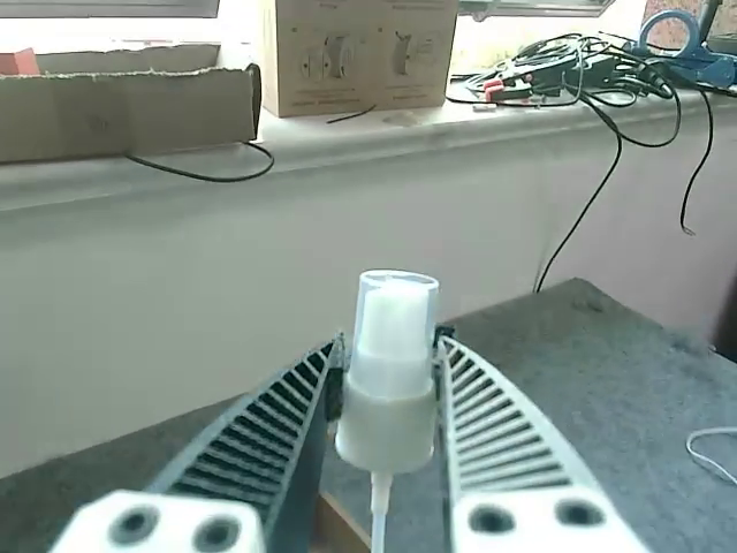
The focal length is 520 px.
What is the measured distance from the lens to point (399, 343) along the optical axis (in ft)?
0.417

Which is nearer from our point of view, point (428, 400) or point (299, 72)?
point (428, 400)

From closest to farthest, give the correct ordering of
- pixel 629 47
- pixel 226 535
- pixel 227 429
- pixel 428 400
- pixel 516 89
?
1. pixel 226 535
2. pixel 227 429
3. pixel 428 400
4. pixel 516 89
5. pixel 629 47

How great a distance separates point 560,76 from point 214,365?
0.488 metres

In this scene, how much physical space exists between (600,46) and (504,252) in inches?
11.64

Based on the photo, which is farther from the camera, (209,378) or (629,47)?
(629,47)

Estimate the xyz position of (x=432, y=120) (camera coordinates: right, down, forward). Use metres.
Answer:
(0.061, -0.145, 0.488)

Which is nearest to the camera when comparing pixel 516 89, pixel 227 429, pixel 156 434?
pixel 227 429

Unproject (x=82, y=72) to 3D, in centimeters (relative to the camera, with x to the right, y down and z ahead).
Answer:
(-21.8, -15.5, 39.9)

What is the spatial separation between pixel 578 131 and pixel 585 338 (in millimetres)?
249

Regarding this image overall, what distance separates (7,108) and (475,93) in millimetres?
442

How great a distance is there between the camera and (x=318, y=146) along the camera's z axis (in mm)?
428

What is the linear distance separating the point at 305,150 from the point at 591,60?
40.7cm

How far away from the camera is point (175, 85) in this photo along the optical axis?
32.5 centimetres

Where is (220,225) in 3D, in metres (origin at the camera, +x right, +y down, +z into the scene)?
(-0.124, -0.042, 0.439)

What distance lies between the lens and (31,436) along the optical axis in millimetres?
430

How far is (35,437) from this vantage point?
1.418 ft

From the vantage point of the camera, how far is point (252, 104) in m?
0.350

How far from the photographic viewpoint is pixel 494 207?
0.608 metres

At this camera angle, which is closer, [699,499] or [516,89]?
[699,499]

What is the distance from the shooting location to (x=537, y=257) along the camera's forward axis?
0.696 metres

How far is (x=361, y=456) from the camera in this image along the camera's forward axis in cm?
13.3

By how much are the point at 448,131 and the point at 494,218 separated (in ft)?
0.522
